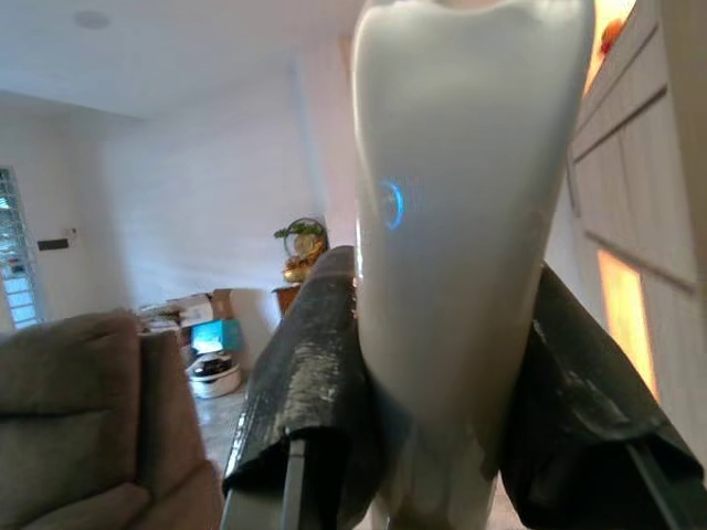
Operator: How far off is the spot at column 424, row 83 from whoever took this picture in cm?
Robot: 7.1
Operator: Distance of the spot at column 665, row 242 from the lens in cm?
Robot: 90.1
Operator: Please report the distance between the lens and the spot at column 471, row 504. Give it in cm.
Robot: 6.9
Operator: Is the spot at column 407, row 467 further back in the scene than the spot at column 679, row 298?
Robot: nope
Operator: Give the depth of the spot at column 658, row 306 relative to the camera. Give it in cm.
Robot: 97.9
Operator: How far from the camera would you say the spot at column 686, row 66 is in cm?
Robot: 79.3
Operator: From the spot at column 407, row 467, how far is the spot at column 471, row 504 in cm?
Robot: 1.4
Operator: Could you work out the distance between the spot at column 679, row 298 and the spot at column 658, row 306 in cm?
Robot: 13.9
